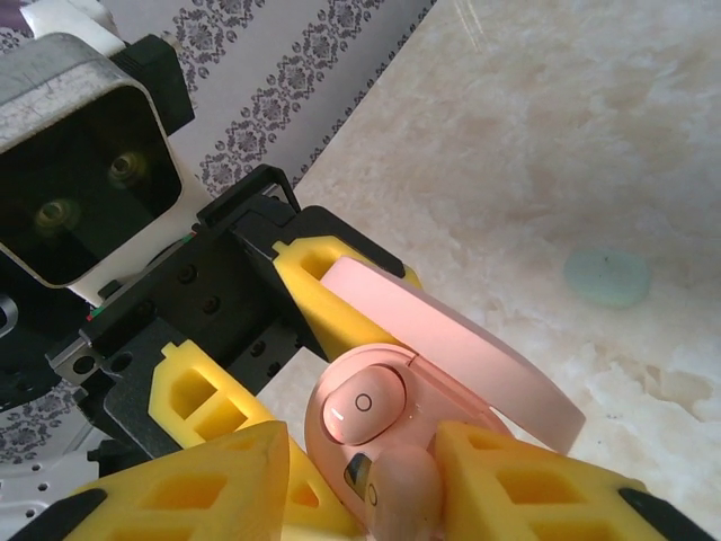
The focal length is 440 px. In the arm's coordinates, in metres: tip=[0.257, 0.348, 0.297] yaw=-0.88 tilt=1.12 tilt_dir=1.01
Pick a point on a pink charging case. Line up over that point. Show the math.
Pink charging case: pixel (384, 397)
Going straight down, the gripper lands at: (378, 447)
Error right in the picture ~ 0.002 m
Error up in the picture ~ 0.010 m
Picture right, in the arm's axes = (cos(yaw), sin(yaw)) = (cos(-0.88), sin(-0.88)) = (0.637, -0.771)
Picture up, in the arm's axes = (-sin(yaw), cos(yaw)) = (0.771, 0.637)
Move = error right * picture right + error up * picture up = 0.002 * (0.637, -0.771) + 0.010 * (0.771, 0.637) = (0.009, 0.005) m
Goal = tip + move = (0.257, 0.348) + (0.009, 0.005) = (0.266, 0.353) m
Length of the move = sqrt(0.009**2 + 0.005**2) = 0.010 m
Already lined up (within 0.02 m)? 0.010 < 0.02, so yes
